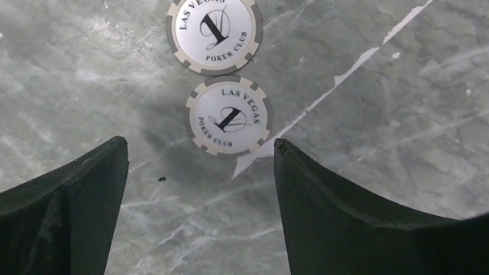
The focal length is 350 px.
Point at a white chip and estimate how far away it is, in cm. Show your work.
Position in the image: (214, 21)
Edge pixels: (170, 45), (258, 8)
Apparent span = sqrt((258 - 170)**2 + (45 - 8)**2) = 95 px
True span ~ 4.0 cm
Distance from the camera = focal length * true span / apparent span = 350 * 4.0 / 95 = 14.7 cm
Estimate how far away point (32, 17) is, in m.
0.153
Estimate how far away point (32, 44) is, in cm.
15.7
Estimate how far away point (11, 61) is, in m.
0.161
